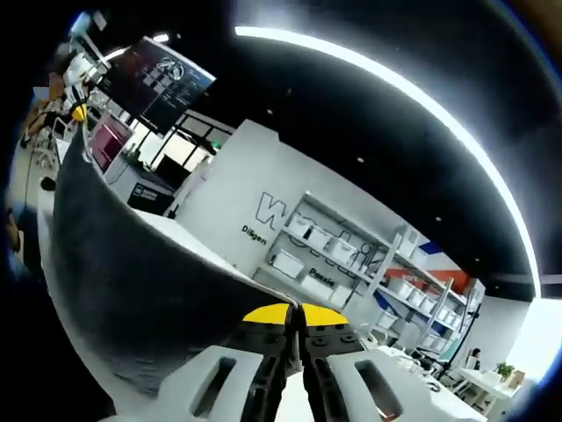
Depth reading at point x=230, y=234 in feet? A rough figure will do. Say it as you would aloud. Ten feet
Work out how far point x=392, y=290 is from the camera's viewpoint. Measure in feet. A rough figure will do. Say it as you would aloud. Eight feet
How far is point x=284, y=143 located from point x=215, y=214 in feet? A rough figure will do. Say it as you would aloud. Six feet
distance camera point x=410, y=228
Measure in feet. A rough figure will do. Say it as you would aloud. Eight feet
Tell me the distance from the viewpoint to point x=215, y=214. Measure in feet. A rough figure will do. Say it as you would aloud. Ten feet
